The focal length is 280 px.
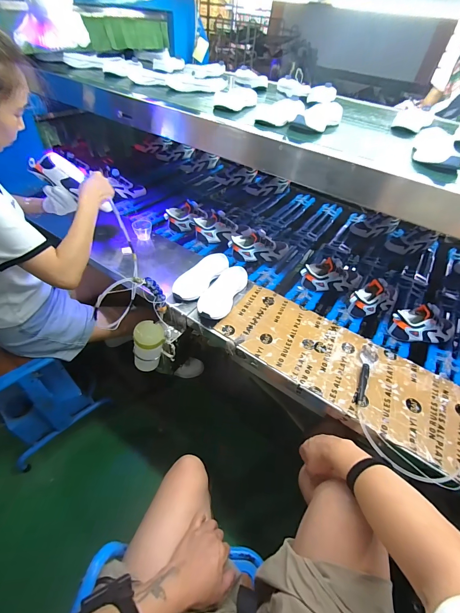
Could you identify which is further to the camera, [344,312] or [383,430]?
[344,312]

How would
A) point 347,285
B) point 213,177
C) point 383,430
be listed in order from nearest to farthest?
point 383,430, point 347,285, point 213,177

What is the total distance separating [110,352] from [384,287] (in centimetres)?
109.4

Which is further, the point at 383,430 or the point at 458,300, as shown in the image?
the point at 458,300

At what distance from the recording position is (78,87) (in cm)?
95.3

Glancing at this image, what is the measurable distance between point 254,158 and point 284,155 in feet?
0.997

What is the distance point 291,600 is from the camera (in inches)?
14.92

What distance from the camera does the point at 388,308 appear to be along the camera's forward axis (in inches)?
33.61

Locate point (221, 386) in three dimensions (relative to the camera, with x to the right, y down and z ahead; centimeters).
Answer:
(-3.6, 34.7, 122.4)

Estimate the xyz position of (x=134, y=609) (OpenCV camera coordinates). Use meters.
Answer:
(-0.124, 0.392, 0.365)

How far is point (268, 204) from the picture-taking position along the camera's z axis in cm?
123.5

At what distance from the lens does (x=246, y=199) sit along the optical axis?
129.4 cm

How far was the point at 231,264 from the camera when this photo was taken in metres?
0.960

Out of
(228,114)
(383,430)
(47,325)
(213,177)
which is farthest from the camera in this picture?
(213,177)

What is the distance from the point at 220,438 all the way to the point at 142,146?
136.6 centimetres

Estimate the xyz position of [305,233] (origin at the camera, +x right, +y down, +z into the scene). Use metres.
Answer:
(0.292, -0.281, 1.094)

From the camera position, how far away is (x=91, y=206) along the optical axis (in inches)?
27.49

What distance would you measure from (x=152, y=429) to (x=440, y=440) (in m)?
0.957

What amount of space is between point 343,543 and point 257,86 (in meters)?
1.203

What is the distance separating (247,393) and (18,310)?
0.852 m

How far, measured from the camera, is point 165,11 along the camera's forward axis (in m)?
1.034

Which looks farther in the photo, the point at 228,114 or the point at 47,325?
the point at 47,325

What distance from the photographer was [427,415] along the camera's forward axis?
598 mm
